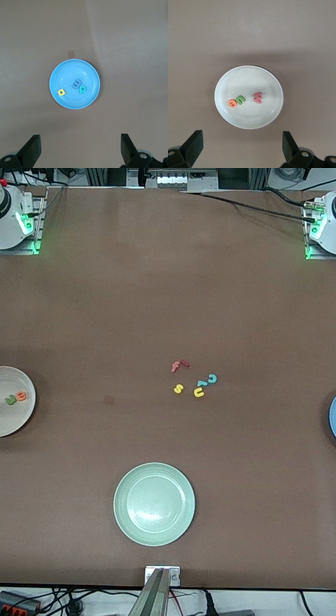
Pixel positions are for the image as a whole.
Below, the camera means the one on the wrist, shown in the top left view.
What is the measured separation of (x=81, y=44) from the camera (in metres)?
0.55

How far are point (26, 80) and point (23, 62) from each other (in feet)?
0.24

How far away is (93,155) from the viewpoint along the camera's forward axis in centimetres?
58.3

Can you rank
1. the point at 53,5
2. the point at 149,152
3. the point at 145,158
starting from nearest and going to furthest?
1. the point at 145,158
2. the point at 53,5
3. the point at 149,152

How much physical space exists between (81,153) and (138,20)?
606 millimetres

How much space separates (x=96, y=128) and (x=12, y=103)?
366 millimetres

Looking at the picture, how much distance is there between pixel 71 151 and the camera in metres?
0.58

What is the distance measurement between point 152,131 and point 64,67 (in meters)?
0.46

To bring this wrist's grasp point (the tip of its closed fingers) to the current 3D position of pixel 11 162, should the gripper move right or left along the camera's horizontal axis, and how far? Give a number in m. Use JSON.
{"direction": "left", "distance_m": 0.050}

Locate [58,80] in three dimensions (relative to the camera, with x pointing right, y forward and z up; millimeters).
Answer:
(-100, 550, 16)

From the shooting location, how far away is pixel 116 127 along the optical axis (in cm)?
57.2

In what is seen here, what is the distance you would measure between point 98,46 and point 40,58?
0.786ft

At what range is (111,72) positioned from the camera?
1.817 feet

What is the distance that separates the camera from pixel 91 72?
546 mm

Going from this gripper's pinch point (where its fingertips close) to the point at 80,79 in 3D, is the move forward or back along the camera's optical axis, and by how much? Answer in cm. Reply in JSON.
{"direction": "forward", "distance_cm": 38.9}

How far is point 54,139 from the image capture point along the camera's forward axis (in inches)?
22.80

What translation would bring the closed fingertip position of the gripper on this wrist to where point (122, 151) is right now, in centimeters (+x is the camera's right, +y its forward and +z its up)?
(4.4, -2.2, -0.8)

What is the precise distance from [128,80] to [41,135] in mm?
433

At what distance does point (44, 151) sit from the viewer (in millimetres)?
584

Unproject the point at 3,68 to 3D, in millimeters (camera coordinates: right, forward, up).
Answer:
(-323, 557, 63)

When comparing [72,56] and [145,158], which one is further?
[72,56]

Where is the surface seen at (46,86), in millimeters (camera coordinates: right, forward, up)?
(-150, 561, -12)

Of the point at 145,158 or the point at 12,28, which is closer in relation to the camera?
the point at 145,158

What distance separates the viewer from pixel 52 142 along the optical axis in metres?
0.58

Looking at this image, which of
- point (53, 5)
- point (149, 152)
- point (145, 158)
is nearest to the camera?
point (145, 158)

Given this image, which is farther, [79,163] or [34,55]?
[79,163]

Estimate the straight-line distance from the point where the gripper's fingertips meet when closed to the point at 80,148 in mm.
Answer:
468
